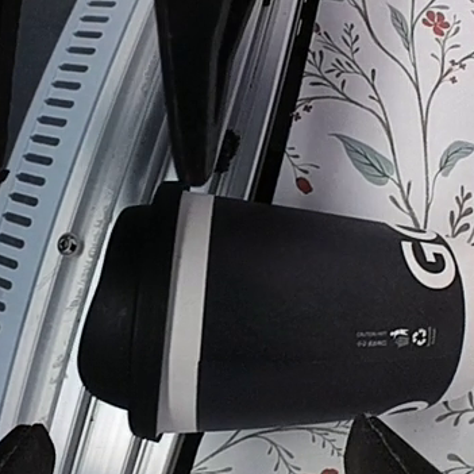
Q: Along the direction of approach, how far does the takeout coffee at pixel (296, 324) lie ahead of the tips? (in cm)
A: 3.2
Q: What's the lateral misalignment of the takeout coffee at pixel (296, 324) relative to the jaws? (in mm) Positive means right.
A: 27
